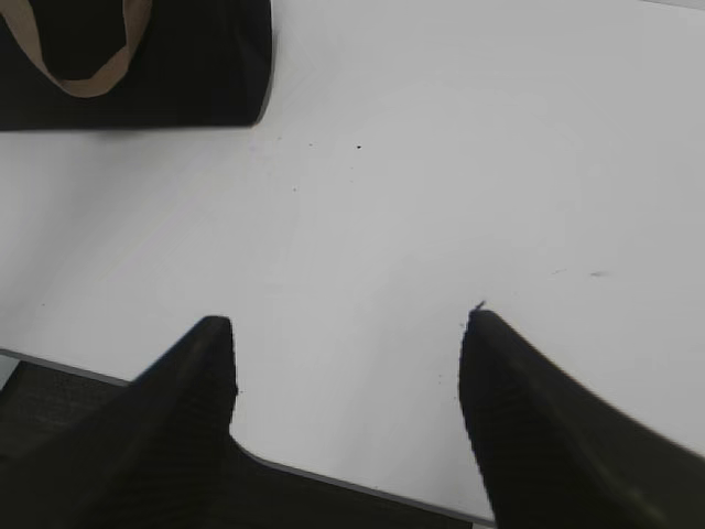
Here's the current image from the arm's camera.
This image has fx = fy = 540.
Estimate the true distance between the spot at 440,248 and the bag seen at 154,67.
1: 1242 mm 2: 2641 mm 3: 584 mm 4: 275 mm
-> 4
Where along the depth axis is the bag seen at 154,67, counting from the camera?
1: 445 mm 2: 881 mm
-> 1
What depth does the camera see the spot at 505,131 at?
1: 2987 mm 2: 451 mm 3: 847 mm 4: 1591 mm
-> 2
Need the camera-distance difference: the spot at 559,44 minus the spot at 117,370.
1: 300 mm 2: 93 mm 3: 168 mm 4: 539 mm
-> 3
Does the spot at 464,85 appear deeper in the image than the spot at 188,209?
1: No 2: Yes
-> 2
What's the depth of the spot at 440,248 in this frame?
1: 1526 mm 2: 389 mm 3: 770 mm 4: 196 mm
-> 2
